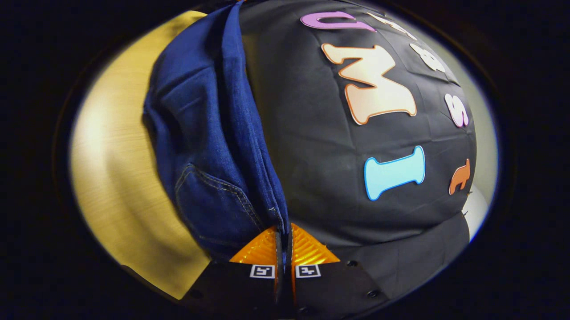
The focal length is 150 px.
<question>depth from camera for the surface at (357,87)
Round it.</question>
<answer>around 39 cm</answer>
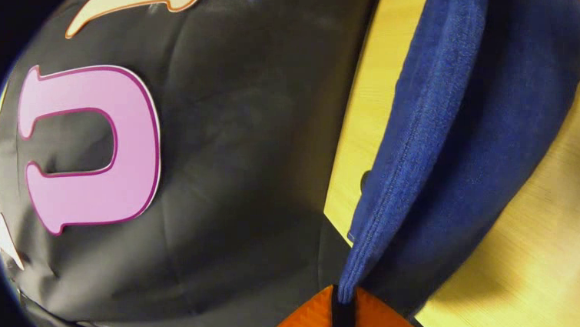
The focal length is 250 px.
<question>depth from camera for the surface at (272,18)
Round it.</question>
<answer>around 36 cm</answer>
